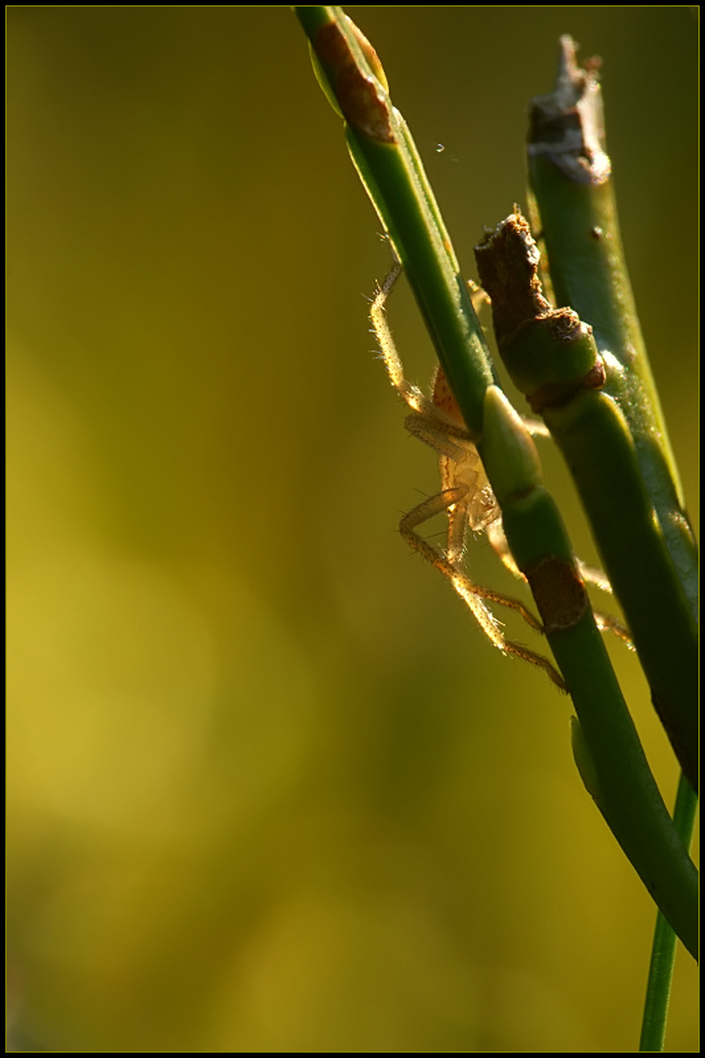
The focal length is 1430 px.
The depth of the spider at (462,495) is 3 inches.
